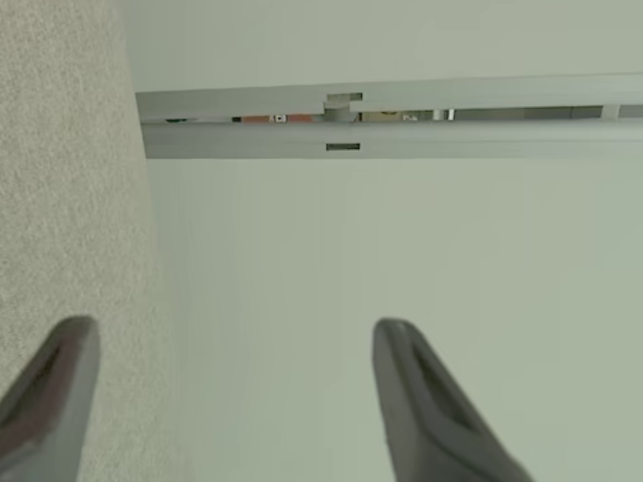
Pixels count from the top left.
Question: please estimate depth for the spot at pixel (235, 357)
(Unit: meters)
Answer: 0.879 meters.

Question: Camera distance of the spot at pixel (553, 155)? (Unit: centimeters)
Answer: 73.0 centimeters.

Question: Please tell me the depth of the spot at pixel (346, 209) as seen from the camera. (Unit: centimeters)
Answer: 76.5 centimeters.

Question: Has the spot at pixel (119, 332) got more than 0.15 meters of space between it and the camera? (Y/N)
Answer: Y.

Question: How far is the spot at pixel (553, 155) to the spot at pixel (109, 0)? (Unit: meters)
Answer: 0.510 meters.

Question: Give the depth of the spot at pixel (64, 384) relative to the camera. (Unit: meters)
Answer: 0.085 meters.

